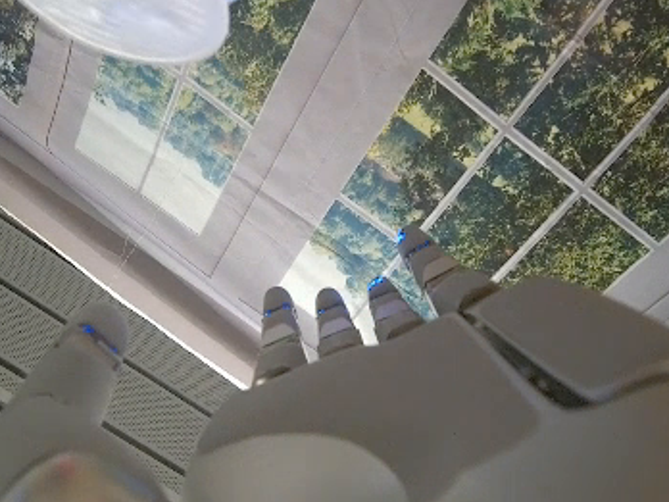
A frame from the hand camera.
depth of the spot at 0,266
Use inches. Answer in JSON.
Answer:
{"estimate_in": 53.3}
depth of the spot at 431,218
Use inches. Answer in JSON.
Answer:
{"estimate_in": 23.6}
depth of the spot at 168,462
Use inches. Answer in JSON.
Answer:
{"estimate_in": 50.5}
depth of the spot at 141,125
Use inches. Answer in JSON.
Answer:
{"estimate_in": 24.7}
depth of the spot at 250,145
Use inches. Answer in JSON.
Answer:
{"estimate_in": 23.8}
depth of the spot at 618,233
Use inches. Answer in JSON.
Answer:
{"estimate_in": 22.4}
